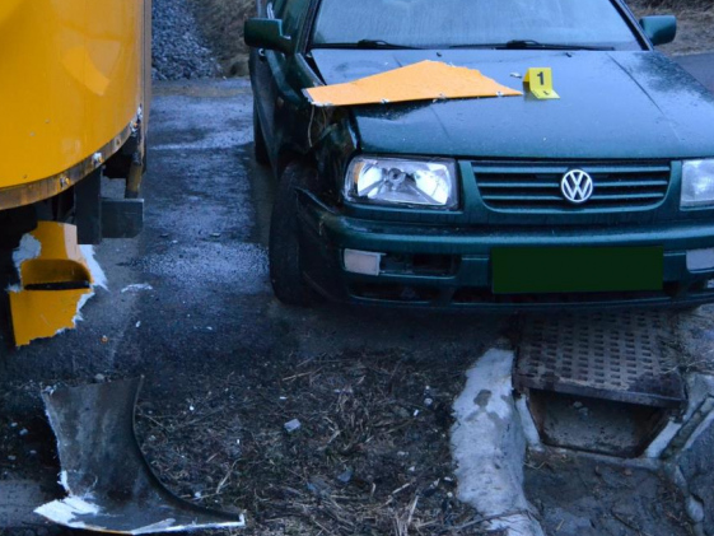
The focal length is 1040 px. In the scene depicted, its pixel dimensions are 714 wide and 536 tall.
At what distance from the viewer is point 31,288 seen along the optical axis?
10.6 ft

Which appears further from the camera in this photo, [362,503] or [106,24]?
[362,503]

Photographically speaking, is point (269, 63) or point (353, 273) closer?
point (353, 273)

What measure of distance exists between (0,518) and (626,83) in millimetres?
2923

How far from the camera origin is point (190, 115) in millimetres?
9004

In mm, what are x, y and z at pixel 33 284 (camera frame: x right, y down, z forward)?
(-1026, 54, 3232)

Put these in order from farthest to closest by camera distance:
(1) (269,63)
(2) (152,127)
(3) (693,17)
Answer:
(3) (693,17) > (2) (152,127) > (1) (269,63)

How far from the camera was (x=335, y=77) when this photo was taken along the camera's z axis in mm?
4257

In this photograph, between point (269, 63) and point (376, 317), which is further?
point (269, 63)

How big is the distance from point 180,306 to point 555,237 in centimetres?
171

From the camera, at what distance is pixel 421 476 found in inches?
134

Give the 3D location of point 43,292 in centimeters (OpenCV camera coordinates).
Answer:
(-116, 9, 376)

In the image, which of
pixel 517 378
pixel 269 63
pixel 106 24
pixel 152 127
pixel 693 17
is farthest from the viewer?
pixel 693 17

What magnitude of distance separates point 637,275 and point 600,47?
143cm

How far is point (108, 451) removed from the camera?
10.6ft

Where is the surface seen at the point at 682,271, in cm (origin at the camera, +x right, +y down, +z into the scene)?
(115, 1, 383)

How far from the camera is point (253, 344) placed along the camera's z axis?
425 cm

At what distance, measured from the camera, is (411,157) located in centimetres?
367

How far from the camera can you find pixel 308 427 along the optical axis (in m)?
3.67

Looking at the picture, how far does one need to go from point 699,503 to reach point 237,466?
156cm

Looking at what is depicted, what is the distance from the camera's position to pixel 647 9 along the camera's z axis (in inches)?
578

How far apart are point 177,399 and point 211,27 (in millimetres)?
17713

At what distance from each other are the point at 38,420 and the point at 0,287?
769 mm
